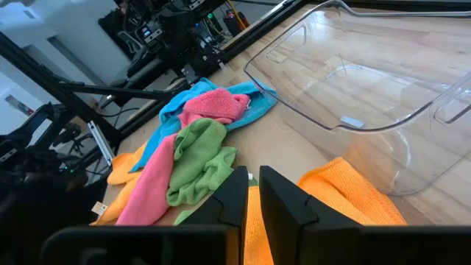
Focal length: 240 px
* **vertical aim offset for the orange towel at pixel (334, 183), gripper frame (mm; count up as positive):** -72
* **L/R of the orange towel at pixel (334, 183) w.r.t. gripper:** right
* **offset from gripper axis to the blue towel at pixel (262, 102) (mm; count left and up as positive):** -45, -47
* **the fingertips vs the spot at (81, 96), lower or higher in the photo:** lower
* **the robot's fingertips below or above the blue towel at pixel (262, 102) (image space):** below
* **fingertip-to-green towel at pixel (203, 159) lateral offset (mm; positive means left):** 56
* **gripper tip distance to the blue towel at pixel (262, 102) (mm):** 352
